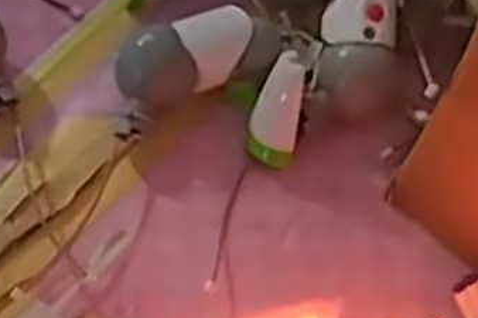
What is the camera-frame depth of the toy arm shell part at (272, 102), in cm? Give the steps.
Edge pixels: (289, 50), (269, 167)
True size parallel to the image plane ~ 5.1 cm
Apparent size = sqrt((289 - 269)**2 + (167 - 50)**2) = 119 px
Focal length ~ 1010 px
Depth = focal length * true size / apparent size = 1010 * 5.1 / 119 = 43.3 cm
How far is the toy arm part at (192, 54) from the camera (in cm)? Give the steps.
Edge pixels: (113, 72), (252, 35)
True size parallel to the image plane ~ 6.2 cm
Apparent size = sqrt((252 - 113)**2 + (72 - 35)**2) = 144 px
Depth = focal length * true size / apparent size = 1010 * 6.2 / 144 = 43.5 cm
